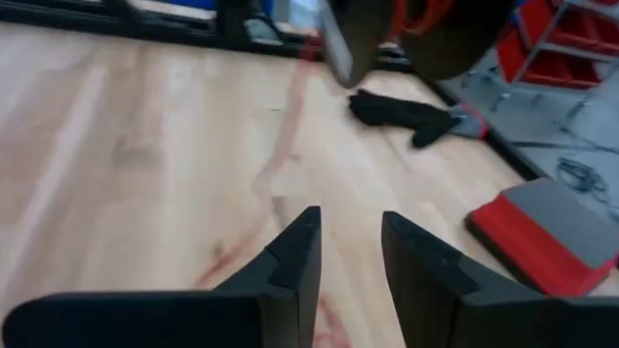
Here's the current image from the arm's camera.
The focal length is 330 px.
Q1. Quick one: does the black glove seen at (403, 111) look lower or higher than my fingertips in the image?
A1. higher

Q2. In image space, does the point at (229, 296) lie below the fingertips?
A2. yes

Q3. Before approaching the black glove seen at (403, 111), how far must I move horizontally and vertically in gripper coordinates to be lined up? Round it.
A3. 11 cm to the right, then 4 cm down

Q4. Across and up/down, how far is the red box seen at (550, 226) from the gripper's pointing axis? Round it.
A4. 19 cm to the right, then 10 cm down

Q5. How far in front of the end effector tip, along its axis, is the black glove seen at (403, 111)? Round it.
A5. 39 cm

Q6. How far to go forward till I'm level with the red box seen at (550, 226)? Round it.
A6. 16 cm

